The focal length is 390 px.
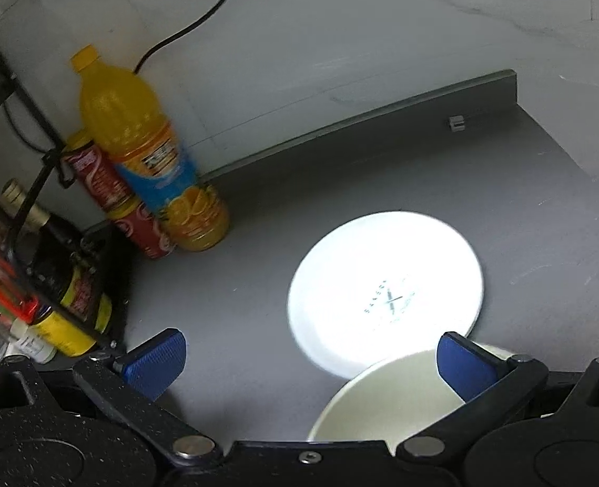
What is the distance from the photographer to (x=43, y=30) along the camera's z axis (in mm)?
315

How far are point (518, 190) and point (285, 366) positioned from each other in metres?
0.294

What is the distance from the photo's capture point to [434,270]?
0.327 m

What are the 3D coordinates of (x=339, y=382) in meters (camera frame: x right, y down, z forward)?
(0.033, 0.115, 0.307)

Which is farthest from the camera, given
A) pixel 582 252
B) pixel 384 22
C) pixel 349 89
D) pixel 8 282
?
pixel 349 89

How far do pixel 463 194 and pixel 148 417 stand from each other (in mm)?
386

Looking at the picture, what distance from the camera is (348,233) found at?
369 millimetres

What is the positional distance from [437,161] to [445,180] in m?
0.034

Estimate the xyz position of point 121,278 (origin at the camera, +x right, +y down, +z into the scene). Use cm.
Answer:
(-23.9, 4.7, 48.4)

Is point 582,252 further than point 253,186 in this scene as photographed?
No

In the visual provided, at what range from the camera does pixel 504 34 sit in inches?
15.20

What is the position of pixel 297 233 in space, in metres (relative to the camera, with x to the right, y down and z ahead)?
(-0.002, -0.011, 0.434)

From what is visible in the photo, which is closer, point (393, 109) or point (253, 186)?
point (393, 109)

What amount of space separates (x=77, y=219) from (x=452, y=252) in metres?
0.501

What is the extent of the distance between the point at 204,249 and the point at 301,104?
0.694 ft

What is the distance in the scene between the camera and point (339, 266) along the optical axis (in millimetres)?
362

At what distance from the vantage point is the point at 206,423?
32.2 cm

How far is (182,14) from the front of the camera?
34.3cm

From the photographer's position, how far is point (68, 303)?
1.205 feet

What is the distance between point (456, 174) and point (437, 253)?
0.125 metres

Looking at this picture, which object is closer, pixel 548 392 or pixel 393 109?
pixel 548 392

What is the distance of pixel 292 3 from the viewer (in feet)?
1.154

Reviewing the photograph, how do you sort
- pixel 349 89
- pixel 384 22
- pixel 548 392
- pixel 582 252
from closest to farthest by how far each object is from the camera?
1. pixel 548 392
2. pixel 582 252
3. pixel 384 22
4. pixel 349 89
